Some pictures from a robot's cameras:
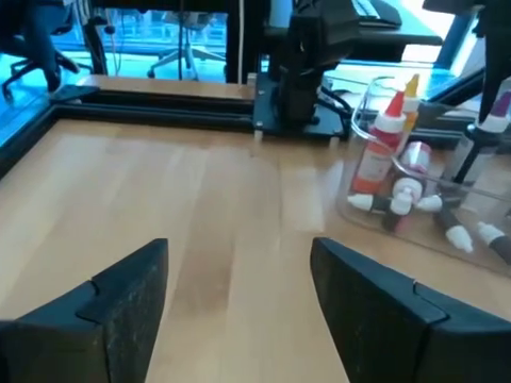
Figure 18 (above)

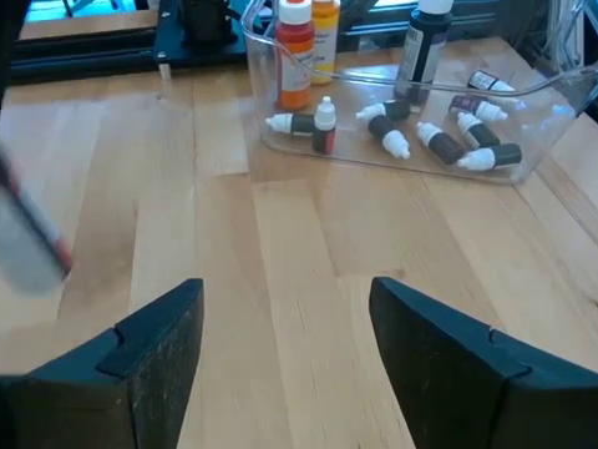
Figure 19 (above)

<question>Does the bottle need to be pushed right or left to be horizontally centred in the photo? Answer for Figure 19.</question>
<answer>left</answer>
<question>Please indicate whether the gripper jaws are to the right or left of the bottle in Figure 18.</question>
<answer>left</answer>
